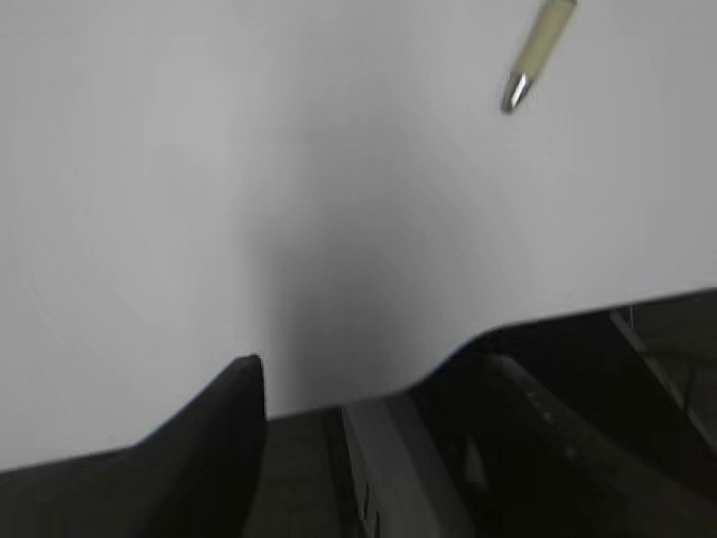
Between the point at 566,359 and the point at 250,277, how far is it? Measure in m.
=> 0.155m.
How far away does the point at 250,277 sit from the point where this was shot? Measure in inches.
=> 9.5in.
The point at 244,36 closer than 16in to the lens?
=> Yes.
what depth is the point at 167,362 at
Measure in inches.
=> 9.6in.
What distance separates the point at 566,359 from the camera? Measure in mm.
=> 267mm.
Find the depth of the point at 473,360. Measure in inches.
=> 10.2in.
